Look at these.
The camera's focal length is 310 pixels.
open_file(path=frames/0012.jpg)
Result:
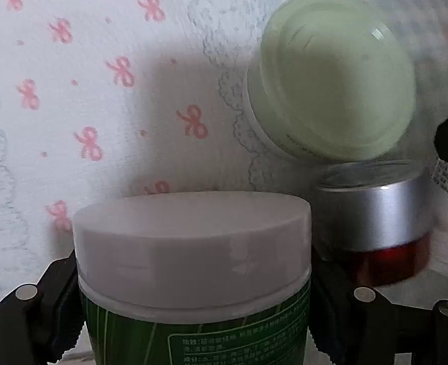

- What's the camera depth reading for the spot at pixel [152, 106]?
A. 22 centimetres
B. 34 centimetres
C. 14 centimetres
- C
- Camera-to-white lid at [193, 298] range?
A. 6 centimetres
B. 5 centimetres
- A
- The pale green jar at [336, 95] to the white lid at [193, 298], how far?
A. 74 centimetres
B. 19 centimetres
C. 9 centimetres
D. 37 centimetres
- C
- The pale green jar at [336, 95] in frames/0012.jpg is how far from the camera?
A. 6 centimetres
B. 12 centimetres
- B
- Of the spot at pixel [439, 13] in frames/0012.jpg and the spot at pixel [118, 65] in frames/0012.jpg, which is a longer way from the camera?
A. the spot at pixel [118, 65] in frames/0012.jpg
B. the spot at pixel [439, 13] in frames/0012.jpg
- B
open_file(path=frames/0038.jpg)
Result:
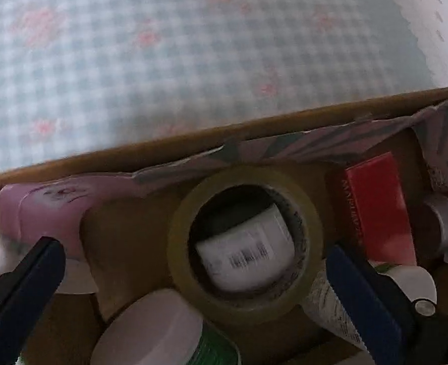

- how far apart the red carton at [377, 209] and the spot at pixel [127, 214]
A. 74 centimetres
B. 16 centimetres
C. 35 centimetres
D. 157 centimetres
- B
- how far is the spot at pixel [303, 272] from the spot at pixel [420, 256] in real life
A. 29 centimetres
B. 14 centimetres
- B
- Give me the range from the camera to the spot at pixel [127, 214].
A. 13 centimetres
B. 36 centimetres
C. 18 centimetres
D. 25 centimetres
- C
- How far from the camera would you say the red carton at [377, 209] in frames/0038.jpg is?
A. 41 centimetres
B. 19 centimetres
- B
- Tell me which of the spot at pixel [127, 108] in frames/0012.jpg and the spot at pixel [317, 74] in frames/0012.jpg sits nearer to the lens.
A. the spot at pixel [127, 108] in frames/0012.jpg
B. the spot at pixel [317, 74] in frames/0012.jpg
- B
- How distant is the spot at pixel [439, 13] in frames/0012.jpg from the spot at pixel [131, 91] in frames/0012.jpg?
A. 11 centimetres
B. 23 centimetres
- B
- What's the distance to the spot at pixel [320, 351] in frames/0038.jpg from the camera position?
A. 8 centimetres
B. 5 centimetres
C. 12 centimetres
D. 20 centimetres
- D
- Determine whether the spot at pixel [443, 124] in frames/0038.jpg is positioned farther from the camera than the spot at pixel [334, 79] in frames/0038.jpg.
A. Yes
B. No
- B
